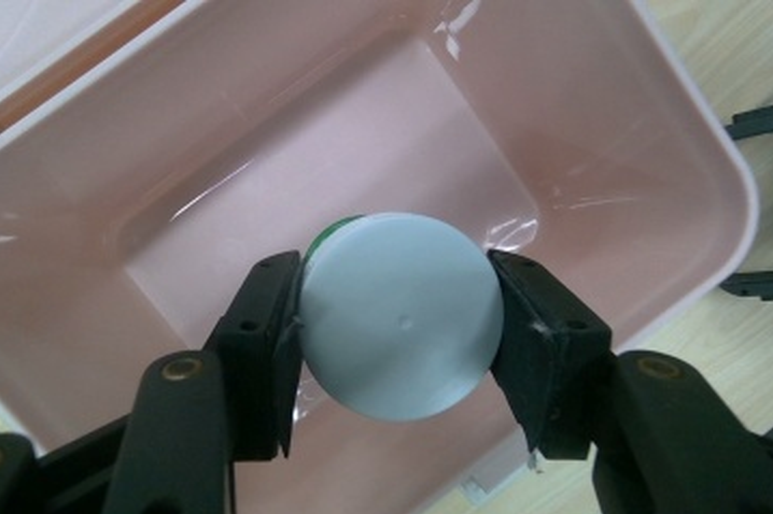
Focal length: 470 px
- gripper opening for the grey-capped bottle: 0.040 metres.
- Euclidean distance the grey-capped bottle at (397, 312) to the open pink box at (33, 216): 0.152 metres.
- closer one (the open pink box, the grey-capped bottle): The grey-capped bottle.
